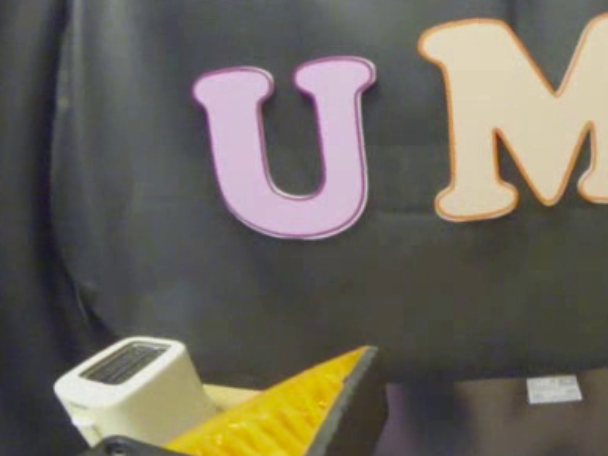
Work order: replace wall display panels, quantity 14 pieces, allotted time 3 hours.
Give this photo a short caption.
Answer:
Pastel cut-outs on a dark backdrop
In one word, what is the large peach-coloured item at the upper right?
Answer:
Letter
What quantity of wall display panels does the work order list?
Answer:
The work order lists 14 pieces.
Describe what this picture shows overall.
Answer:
A purple U and a peach M, both cut-out letters with darker outlines, are fixed to a dark backdrop. At the bottom there is a white box-like object with a dark slotted panel, next to a yellow-orange piece with a black edge.
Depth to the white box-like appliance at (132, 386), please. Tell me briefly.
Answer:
Estimated at 608 mm.
